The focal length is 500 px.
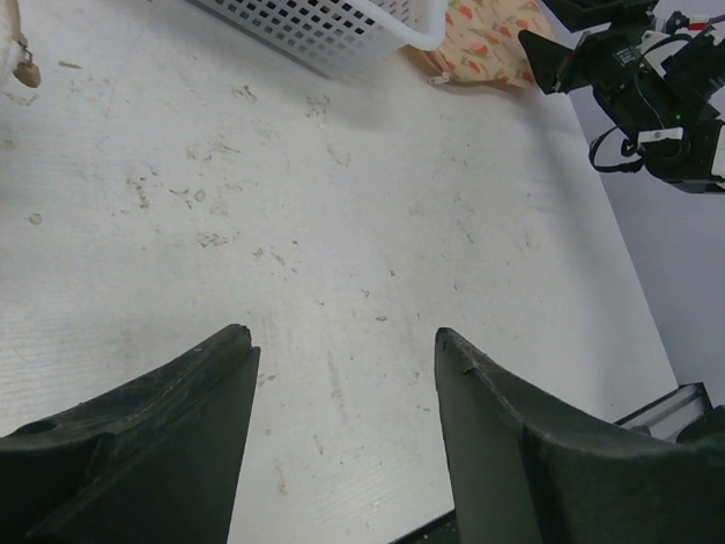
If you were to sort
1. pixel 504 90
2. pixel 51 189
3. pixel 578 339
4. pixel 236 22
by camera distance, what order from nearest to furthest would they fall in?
pixel 51 189 → pixel 236 22 → pixel 578 339 → pixel 504 90

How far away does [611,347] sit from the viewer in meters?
0.613

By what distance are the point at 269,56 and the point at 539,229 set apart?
36.3cm

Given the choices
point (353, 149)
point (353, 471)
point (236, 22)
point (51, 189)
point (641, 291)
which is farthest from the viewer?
point (641, 291)

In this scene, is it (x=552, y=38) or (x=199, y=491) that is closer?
(x=199, y=491)

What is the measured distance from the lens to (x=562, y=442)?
0.207 feet

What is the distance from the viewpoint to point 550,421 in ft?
0.255

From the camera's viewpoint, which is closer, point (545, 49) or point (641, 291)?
point (545, 49)

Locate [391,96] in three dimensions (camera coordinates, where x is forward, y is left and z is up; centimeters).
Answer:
(50.8, -2.9, 17.7)

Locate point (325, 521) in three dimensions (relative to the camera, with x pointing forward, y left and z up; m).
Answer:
(0.318, 0.024, -0.160)

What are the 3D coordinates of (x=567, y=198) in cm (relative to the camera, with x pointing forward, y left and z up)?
(67.0, -27.3, 9.8)

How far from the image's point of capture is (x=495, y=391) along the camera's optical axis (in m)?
0.092

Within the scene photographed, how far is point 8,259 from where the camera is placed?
0.260 meters

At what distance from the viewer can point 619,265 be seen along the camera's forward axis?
2.289 ft

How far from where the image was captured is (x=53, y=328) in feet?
0.862

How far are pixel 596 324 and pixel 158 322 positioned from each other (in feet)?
1.680

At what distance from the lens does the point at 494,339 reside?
1.577 ft

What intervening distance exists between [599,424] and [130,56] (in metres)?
0.374

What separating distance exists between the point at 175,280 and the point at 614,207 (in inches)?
28.09

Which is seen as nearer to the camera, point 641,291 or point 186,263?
point 186,263

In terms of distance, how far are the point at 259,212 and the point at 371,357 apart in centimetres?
13.8

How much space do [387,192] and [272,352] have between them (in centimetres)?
19.5

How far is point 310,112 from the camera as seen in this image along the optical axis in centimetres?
43.1
